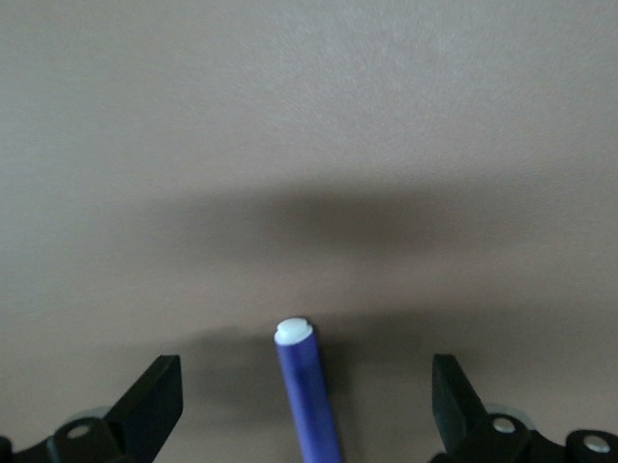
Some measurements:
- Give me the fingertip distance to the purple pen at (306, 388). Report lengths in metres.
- approximately 0.011 m
